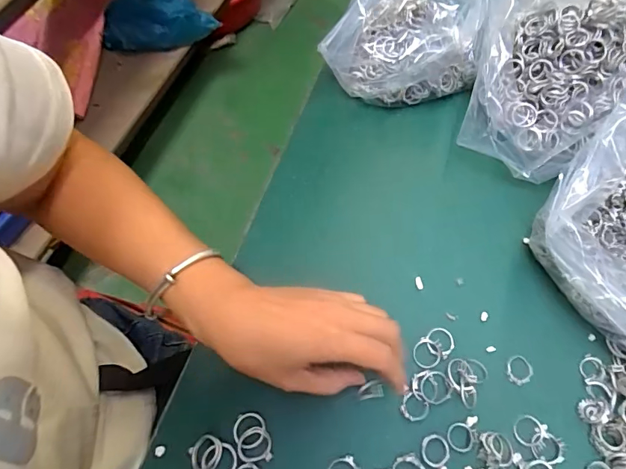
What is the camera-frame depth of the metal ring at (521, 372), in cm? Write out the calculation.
Opposite edges: (519, 355), (519, 386)
Actual size across the view ≈ 2.4 cm
Size in pixels = 386 − 355 = 31 px
Focal length ≈ 430 px
Distance from the camera = focal length × actual size / size in pixels = 430 × 2.4 / 31 = 33.3 cm
